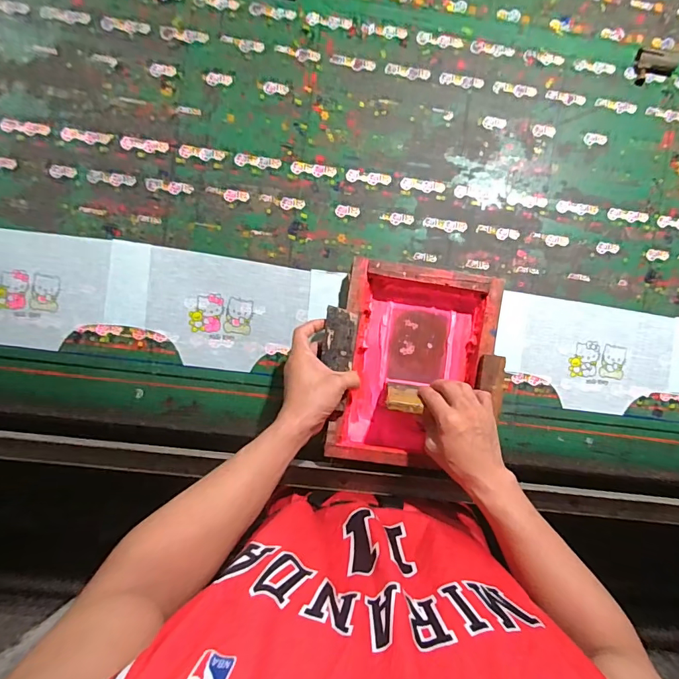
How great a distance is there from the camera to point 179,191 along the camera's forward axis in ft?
2.189

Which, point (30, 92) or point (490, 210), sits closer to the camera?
point (490, 210)

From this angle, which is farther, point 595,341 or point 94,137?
point 94,137

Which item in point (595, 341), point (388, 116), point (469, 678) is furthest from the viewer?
point (388, 116)

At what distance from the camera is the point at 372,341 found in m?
0.610

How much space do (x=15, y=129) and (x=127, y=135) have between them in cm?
14.6

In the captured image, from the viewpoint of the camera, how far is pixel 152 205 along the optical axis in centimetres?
66.7

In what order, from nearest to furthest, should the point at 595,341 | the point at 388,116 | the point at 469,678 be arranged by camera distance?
the point at 469,678 → the point at 595,341 → the point at 388,116

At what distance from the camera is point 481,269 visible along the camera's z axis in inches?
24.20

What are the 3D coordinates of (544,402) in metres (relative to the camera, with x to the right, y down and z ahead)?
(0.302, 0.094, 0.579)

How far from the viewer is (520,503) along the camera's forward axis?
1.433 feet

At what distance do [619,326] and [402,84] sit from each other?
0.465 meters

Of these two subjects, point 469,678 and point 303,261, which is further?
point 303,261

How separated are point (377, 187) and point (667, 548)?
152.6 centimetres

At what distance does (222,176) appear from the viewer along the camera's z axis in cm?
66.5

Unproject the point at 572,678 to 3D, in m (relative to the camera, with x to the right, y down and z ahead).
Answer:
(0.142, 0.207, 0.216)

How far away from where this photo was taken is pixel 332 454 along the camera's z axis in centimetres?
56.2

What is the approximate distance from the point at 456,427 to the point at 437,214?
32.2cm

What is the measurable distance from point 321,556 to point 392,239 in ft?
1.434

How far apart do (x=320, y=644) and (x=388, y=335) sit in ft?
1.386

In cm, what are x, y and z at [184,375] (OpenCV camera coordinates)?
(-20.4, 5.8, 63.5)

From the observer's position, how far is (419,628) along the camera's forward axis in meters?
0.275

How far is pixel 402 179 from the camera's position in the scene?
64.0cm
